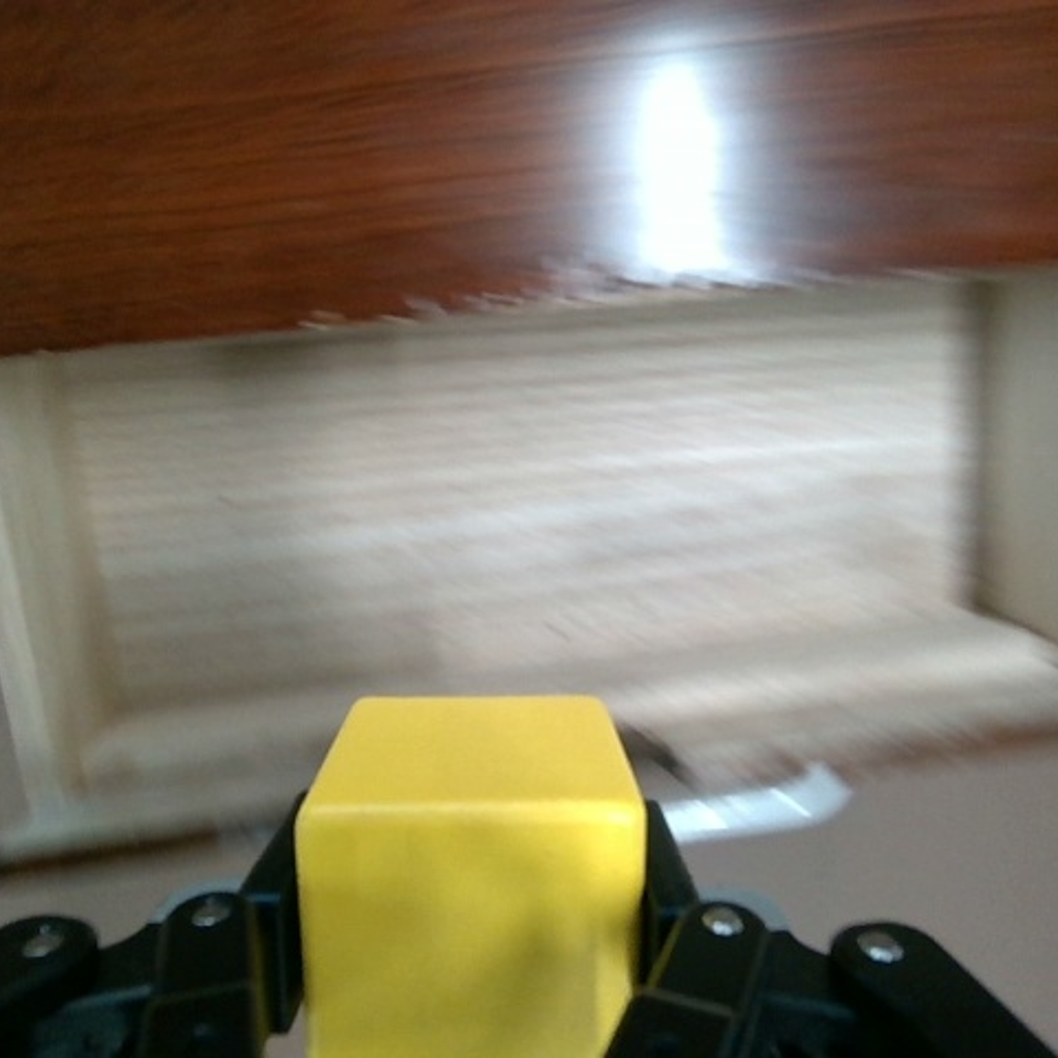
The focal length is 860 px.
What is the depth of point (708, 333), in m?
0.274
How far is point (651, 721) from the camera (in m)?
0.257
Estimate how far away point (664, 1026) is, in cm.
8.8
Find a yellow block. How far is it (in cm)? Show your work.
Location: (472, 827)
Edges: (298, 877), (642, 877)
Apparent size = 642 − 298 = 344 px
True size ≈ 5.0 cm
Distance = focal length × true size ÷ apparent size = 860 × 5.0 ÷ 344 = 12.5 cm
